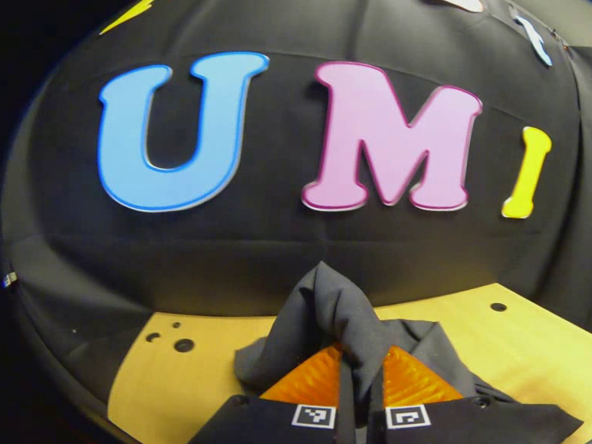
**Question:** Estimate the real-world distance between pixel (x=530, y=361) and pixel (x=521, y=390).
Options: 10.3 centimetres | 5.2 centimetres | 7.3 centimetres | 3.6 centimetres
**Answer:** 10.3 centimetres

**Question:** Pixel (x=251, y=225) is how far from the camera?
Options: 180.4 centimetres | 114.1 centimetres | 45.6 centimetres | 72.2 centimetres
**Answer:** 45.6 centimetres

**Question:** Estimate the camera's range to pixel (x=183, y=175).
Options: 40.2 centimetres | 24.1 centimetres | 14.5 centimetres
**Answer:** 40.2 centimetres

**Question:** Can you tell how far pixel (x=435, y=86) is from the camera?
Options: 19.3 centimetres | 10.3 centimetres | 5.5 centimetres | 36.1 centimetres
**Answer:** 36.1 centimetres

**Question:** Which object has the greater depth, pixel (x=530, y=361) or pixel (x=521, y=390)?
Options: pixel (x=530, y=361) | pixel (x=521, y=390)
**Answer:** pixel (x=530, y=361)

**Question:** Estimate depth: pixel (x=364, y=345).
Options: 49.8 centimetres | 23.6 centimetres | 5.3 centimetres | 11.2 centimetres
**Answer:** 11.2 centimetres

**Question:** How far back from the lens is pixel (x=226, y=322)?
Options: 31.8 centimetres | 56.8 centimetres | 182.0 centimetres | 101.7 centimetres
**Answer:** 56.8 centimetres

